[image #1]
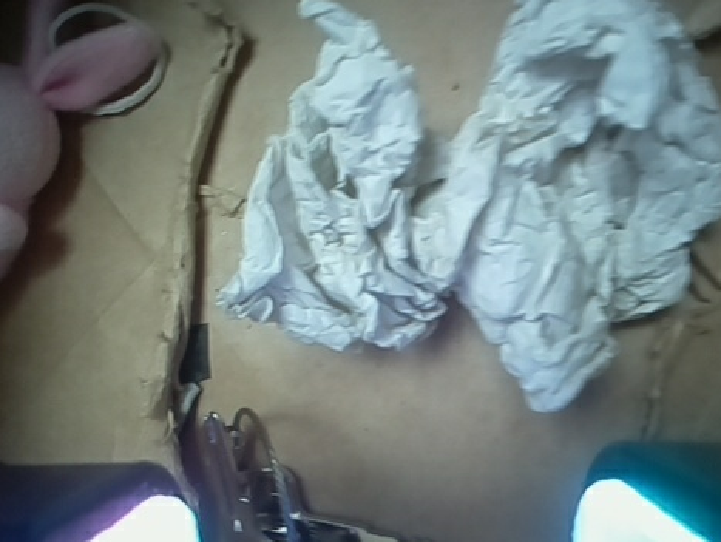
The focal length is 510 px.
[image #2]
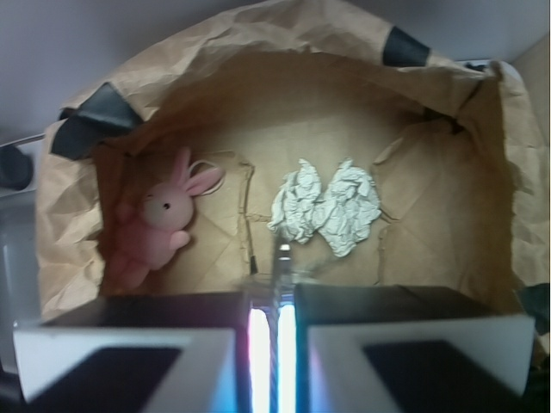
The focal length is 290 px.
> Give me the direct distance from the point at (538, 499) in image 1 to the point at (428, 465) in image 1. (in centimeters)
2.4 cm
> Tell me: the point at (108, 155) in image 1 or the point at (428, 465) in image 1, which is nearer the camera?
The point at (428, 465) in image 1
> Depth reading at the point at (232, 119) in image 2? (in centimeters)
21.9 cm
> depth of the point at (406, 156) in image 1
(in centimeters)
7.8 cm
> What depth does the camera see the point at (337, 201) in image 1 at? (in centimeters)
8.2 cm
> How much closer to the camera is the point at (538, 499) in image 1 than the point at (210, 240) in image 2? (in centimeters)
12.1 cm
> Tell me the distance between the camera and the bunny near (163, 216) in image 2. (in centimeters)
19.5 cm
